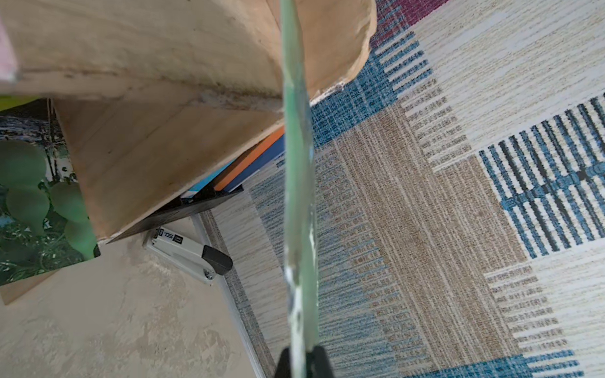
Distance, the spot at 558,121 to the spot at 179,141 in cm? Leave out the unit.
46.1

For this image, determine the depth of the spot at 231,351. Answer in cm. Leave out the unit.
60.8

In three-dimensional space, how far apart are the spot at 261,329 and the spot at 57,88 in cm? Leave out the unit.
69.2

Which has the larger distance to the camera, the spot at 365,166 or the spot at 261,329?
spot at 261,329

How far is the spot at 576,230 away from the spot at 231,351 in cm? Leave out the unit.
56.5

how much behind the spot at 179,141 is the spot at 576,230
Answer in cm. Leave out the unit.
19.7

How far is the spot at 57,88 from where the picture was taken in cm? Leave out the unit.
6.8

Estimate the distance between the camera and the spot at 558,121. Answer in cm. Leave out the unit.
42.0

